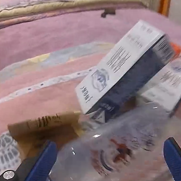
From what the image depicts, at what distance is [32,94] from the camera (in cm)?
24.8

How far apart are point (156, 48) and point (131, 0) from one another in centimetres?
185.7

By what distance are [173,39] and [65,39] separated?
720 millimetres

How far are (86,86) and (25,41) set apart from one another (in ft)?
2.818

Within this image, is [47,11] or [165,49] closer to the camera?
[165,49]

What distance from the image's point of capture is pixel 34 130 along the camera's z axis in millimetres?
156

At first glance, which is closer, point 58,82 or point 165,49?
point 165,49

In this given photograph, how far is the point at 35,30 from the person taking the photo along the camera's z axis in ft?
3.462

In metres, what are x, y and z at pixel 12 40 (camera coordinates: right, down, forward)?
(-0.512, -0.325, 0.941)

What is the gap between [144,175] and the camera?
0.516 feet

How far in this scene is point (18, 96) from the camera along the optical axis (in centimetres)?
24.5

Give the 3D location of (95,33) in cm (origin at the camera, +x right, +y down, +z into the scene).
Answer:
(2.5, -36.0, 98.0)

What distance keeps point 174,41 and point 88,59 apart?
87.9 cm

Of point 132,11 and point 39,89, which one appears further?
point 132,11

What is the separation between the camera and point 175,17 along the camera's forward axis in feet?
6.563

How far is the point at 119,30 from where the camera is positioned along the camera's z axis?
1.028 meters

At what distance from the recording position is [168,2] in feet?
6.523
